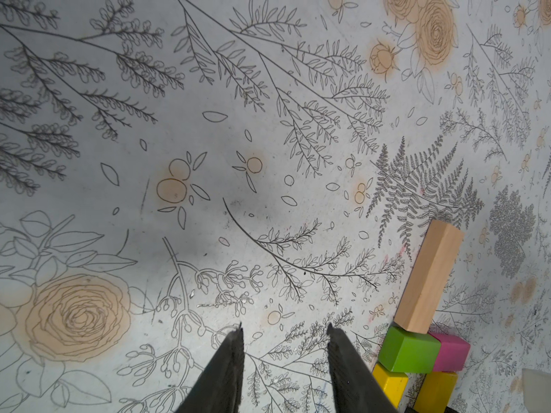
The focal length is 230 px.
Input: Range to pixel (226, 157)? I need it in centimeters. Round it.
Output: roughly 12 cm
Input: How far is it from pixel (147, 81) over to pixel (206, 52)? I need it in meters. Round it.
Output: roughly 0.03 m
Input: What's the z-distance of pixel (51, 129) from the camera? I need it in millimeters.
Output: roughly 89 mm
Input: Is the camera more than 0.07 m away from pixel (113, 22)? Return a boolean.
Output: true
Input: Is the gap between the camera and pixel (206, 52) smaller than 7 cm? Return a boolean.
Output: false
